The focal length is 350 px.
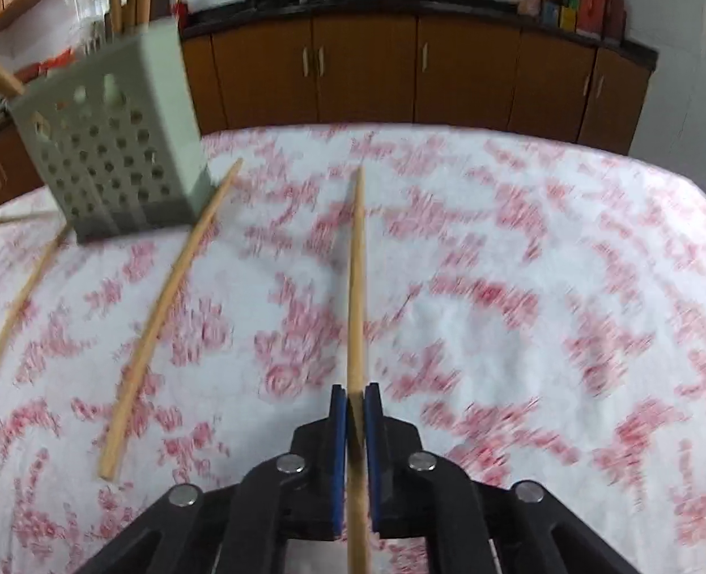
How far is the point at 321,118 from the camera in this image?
1247mm

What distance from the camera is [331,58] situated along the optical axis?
1.068m

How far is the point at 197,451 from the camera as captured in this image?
11.8cm

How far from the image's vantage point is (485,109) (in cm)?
120.3

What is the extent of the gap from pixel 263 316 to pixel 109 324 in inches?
3.76

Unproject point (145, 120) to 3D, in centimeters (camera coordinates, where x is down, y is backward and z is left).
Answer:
(-10.0, -16.3, 12.2)

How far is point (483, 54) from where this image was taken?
1032 mm

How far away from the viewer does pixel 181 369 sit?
144mm

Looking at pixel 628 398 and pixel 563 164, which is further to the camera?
pixel 563 164

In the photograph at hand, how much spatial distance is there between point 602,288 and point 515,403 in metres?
0.106

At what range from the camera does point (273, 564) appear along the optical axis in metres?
0.048

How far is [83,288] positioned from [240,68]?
1.222 metres

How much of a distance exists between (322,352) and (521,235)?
5.83 inches

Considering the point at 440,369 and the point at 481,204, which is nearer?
the point at 440,369

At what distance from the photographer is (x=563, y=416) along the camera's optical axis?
0.121 m

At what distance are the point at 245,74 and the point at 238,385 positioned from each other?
4.314 feet

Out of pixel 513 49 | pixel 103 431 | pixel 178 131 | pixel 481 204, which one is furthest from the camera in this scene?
pixel 513 49

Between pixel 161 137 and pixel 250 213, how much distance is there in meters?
0.081

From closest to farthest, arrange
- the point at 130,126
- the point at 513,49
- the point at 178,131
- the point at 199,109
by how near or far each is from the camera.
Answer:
the point at 130,126 < the point at 178,131 < the point at 513,49 < the point at 199,109

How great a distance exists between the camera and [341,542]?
9.5 cm

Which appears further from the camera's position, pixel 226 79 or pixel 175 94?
pixel 226 79

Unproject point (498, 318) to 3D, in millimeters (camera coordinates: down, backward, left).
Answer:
(15, -160, -71)

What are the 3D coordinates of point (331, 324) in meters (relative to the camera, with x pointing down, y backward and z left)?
(0.017, -0.160, 0.010)
